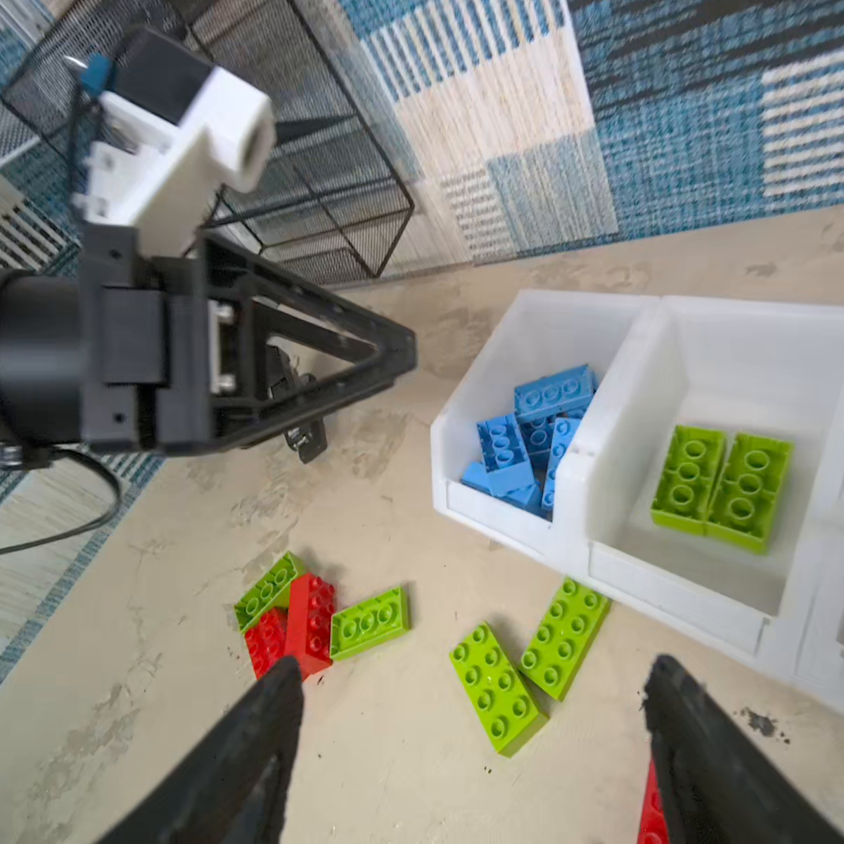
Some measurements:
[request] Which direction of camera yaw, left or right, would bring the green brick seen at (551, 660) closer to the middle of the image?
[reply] right
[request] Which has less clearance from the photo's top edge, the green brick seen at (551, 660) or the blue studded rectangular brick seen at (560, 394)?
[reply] the blue studded rectangular brick
